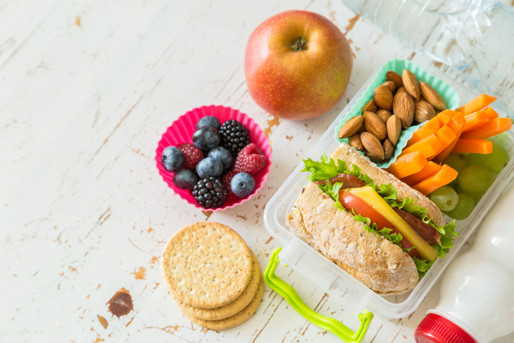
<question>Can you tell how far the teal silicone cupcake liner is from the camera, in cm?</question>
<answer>Approx. 32.8 centimeters.</answer>
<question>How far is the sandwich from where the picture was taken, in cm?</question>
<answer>Approx. 26.8 centimeters.</answer>
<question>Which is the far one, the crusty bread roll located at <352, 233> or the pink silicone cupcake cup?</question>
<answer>The pink silicone cupcake cup.</answer>
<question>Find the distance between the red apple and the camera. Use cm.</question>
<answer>Approx. 31.0 centimeters.</answer>
